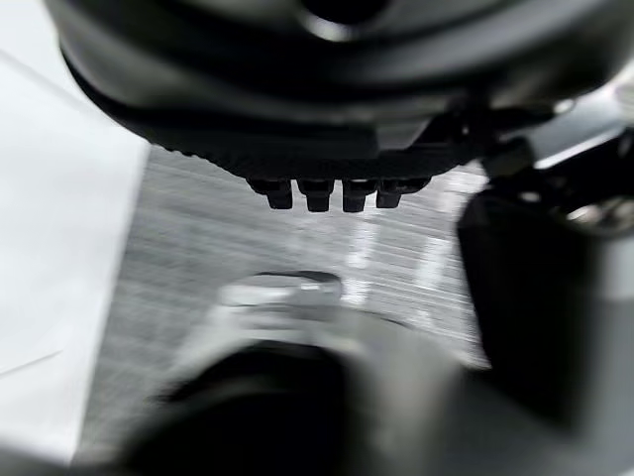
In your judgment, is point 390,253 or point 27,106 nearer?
point 27,106

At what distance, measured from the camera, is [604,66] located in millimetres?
40

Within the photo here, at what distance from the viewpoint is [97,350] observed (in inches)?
22.06

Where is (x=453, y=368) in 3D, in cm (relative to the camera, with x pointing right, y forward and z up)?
(2.8, 6.8, -2.7)

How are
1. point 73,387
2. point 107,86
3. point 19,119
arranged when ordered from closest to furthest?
point 107,86, point 19,119, point 73,387

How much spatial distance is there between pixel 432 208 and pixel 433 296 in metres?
0.186

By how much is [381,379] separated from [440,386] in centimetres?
3.1

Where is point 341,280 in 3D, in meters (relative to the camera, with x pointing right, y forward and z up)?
(0.021, 0.600, -0.057)

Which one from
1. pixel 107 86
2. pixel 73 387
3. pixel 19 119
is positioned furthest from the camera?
pixel 73 387

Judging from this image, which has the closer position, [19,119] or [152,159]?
[19,119]

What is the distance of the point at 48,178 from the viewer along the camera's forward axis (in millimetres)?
418

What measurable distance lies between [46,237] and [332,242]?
455 mm

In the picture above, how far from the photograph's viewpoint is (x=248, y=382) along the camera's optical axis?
3.96 inches

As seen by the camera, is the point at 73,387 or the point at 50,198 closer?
the point at 50,198

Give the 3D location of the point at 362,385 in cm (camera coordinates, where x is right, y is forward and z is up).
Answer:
(1.0, 9.5, -4.3)

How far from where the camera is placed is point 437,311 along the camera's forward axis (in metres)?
0.634

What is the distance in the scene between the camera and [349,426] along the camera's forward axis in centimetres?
8.4

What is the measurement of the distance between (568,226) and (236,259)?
58.2 cm

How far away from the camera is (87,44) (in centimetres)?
4.4

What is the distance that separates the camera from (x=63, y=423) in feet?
1.760

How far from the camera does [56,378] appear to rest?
19.33 inches

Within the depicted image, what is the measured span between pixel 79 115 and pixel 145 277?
11.13 inches

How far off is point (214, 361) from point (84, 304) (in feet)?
1.853
